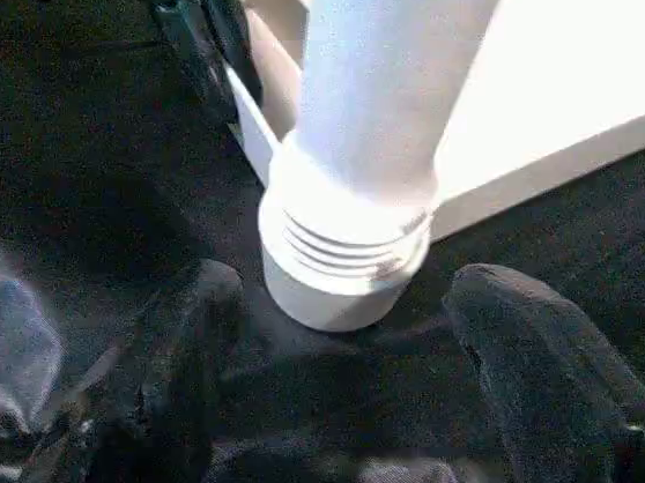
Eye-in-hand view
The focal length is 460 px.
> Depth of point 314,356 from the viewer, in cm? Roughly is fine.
18 cm
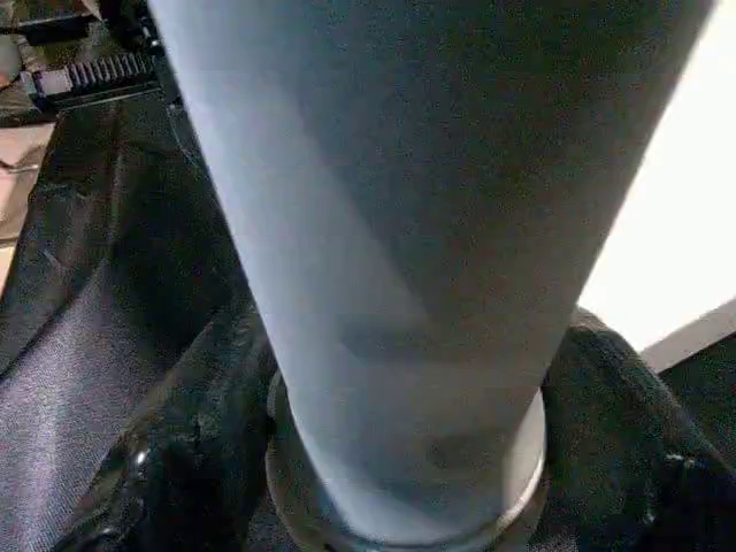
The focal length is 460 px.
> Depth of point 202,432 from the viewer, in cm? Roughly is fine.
6 cm
